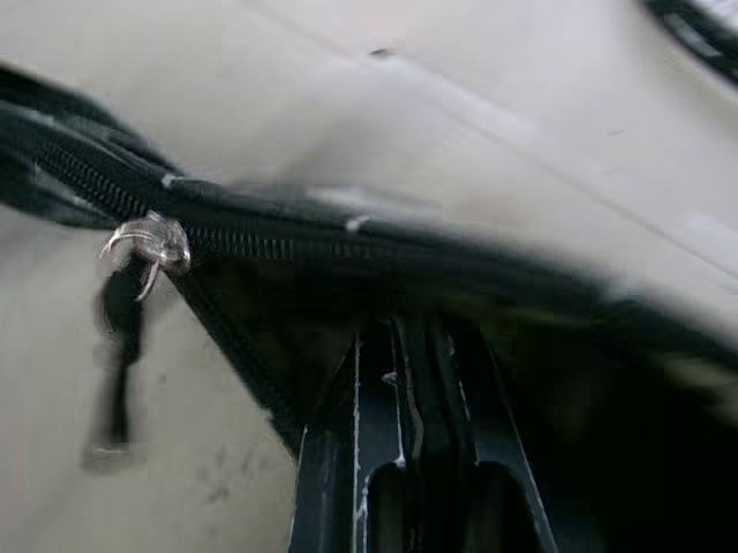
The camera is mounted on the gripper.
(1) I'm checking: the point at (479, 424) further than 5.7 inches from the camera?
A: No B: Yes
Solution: A
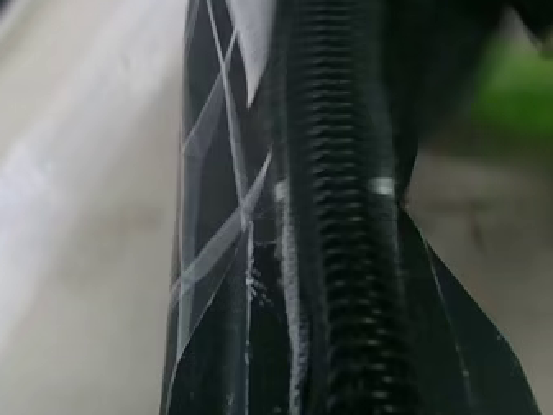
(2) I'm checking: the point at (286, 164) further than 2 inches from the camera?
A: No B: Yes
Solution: B
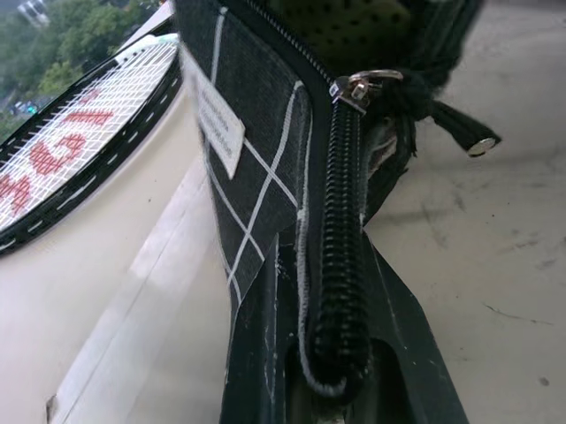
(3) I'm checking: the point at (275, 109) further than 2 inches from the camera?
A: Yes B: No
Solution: A
